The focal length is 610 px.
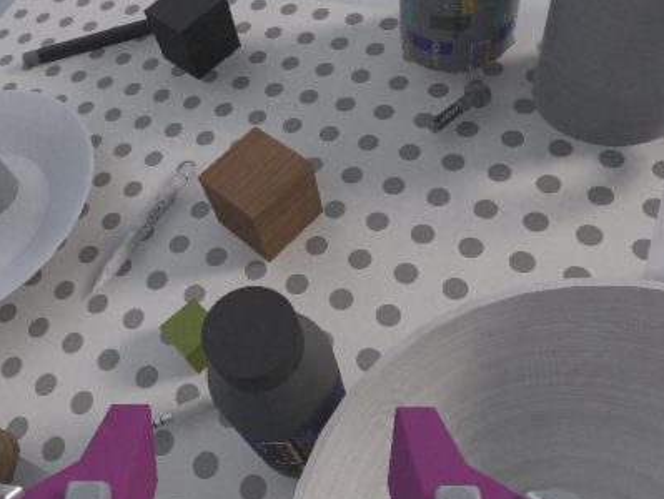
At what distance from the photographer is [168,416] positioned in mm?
273

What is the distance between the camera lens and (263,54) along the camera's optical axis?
400mm

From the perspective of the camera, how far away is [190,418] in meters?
0.277

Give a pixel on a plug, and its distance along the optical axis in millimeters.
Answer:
(185, 410), 272 millimeters

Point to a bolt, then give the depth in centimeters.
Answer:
[461,105], 34.2 centimeters

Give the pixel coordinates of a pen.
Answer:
[145,225]

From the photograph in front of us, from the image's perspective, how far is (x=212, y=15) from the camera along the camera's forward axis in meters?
0.374

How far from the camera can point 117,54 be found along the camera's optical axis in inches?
16.57

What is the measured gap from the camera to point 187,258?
1.060ft

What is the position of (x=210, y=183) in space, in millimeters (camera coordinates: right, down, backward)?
(-60, -32, -295)

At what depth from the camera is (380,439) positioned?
0.711 feet

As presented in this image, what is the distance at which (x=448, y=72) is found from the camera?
1.198 ft

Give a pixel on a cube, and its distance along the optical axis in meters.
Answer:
(188,333), 0.275 meters

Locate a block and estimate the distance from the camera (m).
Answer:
[262, 192], 0.289 m

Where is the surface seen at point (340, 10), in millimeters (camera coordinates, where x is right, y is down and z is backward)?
(4, -160, -413)

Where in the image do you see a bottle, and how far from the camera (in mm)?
(270, 375), 176 mm
